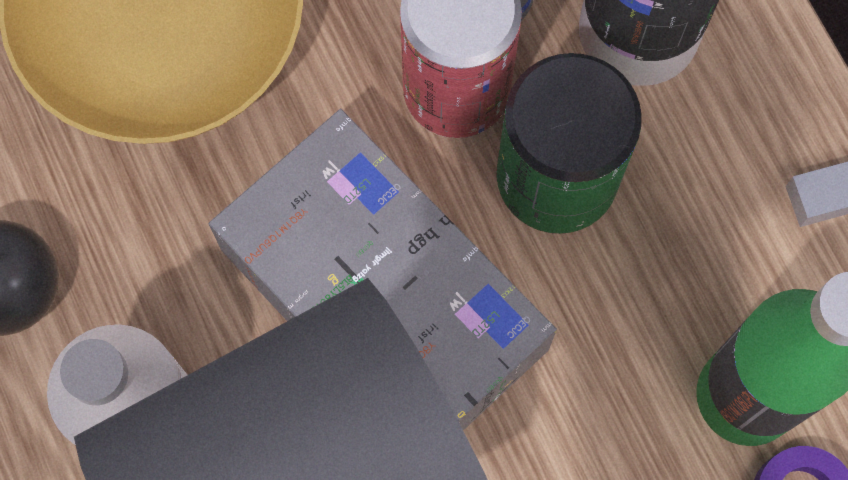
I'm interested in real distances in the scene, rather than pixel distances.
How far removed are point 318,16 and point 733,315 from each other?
31.5 centimetres

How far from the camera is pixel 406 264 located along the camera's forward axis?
858 mm

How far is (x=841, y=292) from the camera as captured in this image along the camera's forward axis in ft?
2.226

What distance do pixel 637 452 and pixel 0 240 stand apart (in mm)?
381

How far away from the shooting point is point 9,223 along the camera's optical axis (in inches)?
34.49

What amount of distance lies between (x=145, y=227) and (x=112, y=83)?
0.094 m

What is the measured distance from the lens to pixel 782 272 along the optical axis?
91.9cm

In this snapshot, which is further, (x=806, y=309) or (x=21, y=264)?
(x=21, y=264)

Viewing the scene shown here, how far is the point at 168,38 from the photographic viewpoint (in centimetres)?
95.6

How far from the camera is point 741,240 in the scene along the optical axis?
92.5 cm

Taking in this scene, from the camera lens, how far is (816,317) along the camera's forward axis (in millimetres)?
685

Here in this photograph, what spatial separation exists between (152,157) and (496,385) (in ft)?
0.859

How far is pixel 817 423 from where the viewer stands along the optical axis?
0.895 m

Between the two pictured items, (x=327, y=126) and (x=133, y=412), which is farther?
(x=327, y=126)

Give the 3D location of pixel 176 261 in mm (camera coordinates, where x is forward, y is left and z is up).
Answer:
(921, 148, -13)

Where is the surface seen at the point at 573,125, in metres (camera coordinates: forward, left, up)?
(0.828, -0.080, 0.062)

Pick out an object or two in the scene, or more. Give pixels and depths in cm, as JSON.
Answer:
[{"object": "can", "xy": [566, 142], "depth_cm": 82.5}]

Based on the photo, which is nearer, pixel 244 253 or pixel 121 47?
pixel 244 253
